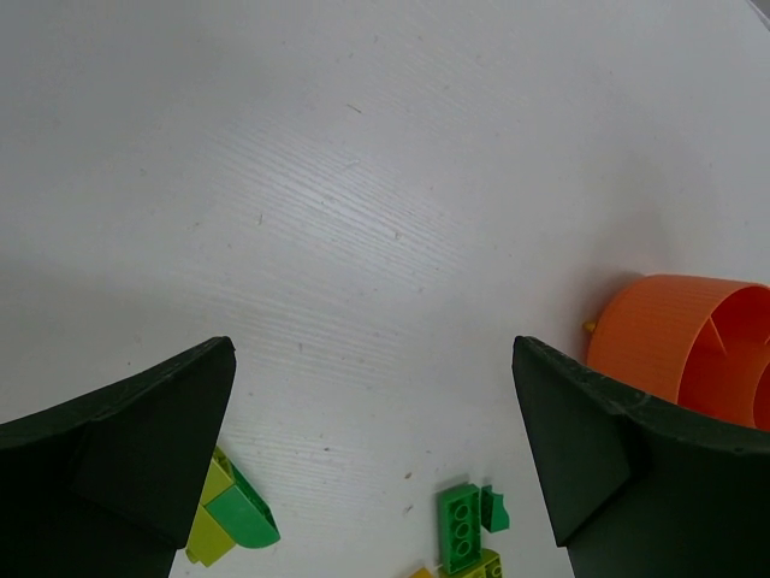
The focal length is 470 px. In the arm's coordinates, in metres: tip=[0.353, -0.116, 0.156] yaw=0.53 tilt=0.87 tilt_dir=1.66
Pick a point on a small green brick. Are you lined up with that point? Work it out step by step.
Small green brick: at (458, 502)
Spot straight below the gripper: (269, 297)
Error right in the picture ≈ 0.135 m
Error up in the picture ≈ -0.165 m
Picture right, in the arm's axes = (cos(yaw), sin(yaw)) = (cos(0.53), sin(0.53)) = (0.863, 0.506)
Picture up, in the arm's axes = (-sin(yaw), cos(yaw)) = (-0.506, 0.863)
Move = error right × picture right + error up × picture up = 0.135 × (0.863, 0.506) + (-0.165) × (-0.506, 0.863) = (0.200, -0.074) m
New position = tip + move = (0.353, -0.116) + (0.200, -0.074) = (0.553, -0.190) m
Distance to move = √(0.200² + (-0.074)²) = 0.213 m
Lined up (within 0.02 m)? 0.213 ≥ 0.02, so no
